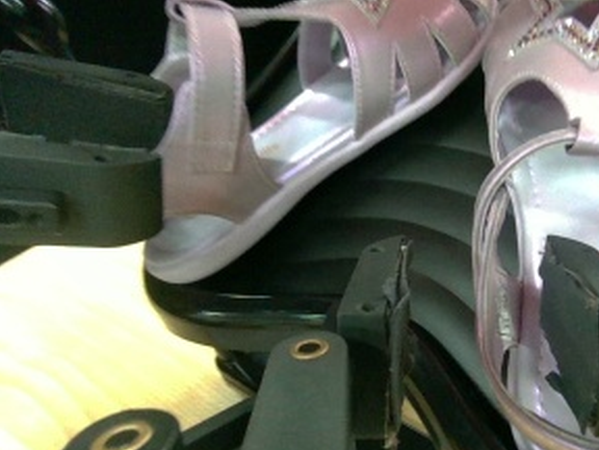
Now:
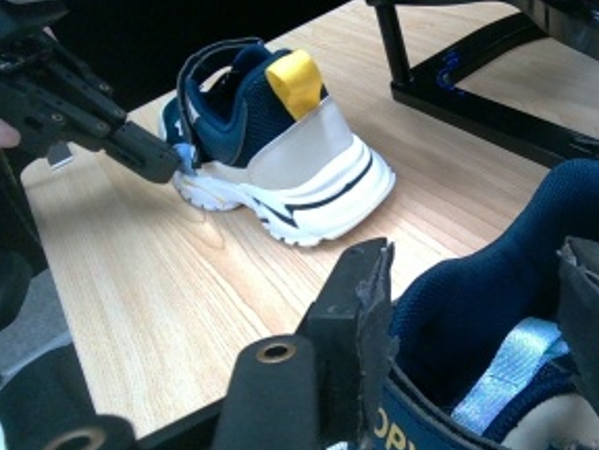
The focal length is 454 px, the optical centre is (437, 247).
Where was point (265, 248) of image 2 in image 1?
out of view
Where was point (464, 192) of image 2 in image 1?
out of view
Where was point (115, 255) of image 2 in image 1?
out of view
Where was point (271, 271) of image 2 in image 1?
out of view
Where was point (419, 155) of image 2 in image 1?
out of view
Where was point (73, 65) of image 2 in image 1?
out of view
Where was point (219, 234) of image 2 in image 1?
out of view
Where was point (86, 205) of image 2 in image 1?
out of view
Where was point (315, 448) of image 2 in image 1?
on the gripper
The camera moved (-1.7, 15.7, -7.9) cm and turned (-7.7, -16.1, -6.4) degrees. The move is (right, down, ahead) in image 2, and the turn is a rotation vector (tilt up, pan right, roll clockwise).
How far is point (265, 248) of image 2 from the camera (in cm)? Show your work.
In image 1: out of view, so can't triangulate
Depth ≈ 29.1 cm
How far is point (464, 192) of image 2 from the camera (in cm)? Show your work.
In image 1: out of view, so can't triangulate
Depth ≈ 29.2 cm
